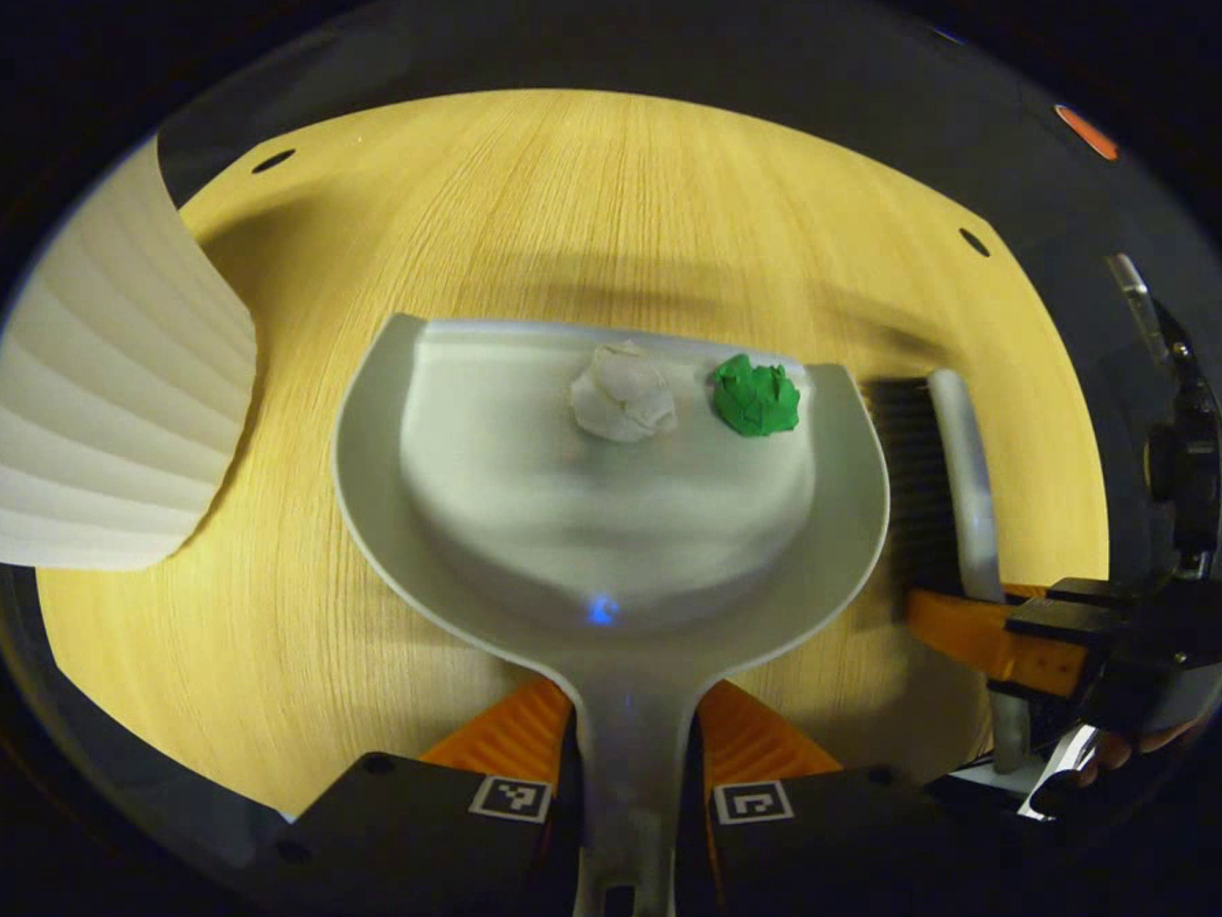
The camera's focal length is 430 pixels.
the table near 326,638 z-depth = 5.7 in
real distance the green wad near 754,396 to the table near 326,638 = 8.7 in
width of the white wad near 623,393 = 1.6 in
